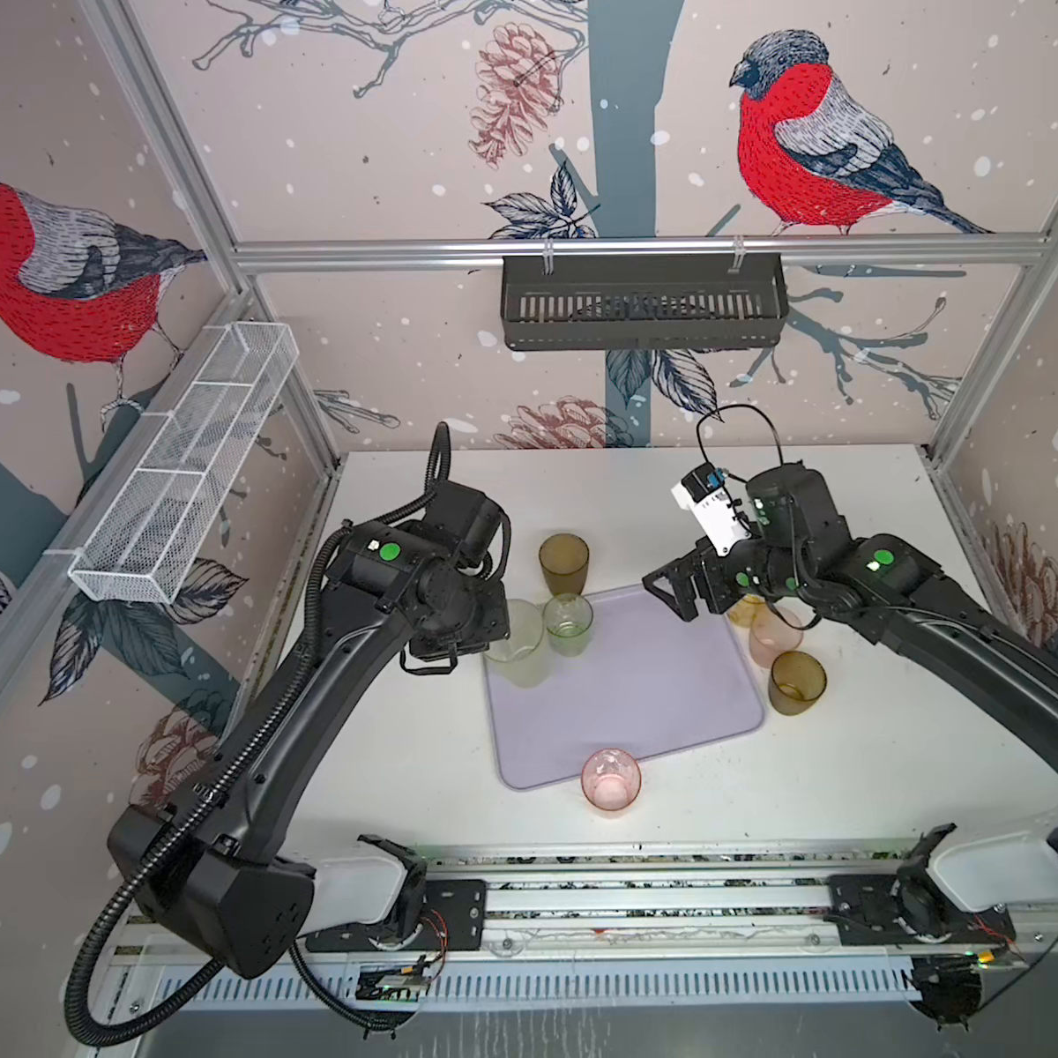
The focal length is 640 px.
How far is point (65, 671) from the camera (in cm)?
67.6
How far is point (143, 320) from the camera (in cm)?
79.8
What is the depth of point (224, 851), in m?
0.383
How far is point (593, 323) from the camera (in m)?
1.058
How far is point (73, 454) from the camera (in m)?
0.698
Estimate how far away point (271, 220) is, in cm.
92.1
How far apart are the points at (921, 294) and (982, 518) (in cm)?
41.0
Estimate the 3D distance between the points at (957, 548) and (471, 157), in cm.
98.2
